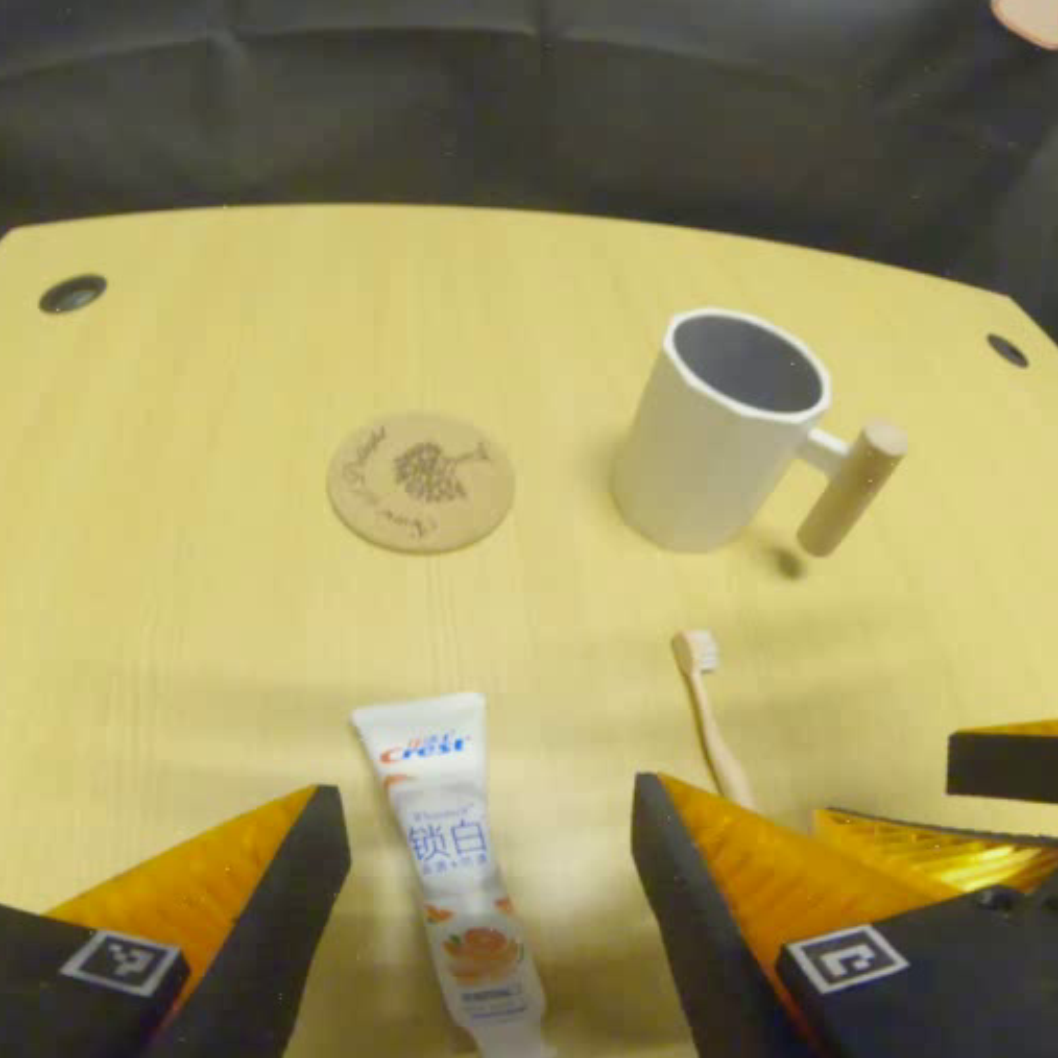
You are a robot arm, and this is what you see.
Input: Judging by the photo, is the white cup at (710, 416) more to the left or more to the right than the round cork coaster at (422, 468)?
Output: right
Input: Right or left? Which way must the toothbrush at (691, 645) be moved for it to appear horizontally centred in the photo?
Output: left
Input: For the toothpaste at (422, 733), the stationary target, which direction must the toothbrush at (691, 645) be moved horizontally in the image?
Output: left
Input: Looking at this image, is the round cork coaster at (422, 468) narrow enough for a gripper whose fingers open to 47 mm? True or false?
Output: false
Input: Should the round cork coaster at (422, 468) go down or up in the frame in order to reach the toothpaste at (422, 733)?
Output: down
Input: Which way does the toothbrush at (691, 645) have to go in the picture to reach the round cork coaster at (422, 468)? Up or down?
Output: up
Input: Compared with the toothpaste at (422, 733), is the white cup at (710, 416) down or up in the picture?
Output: up
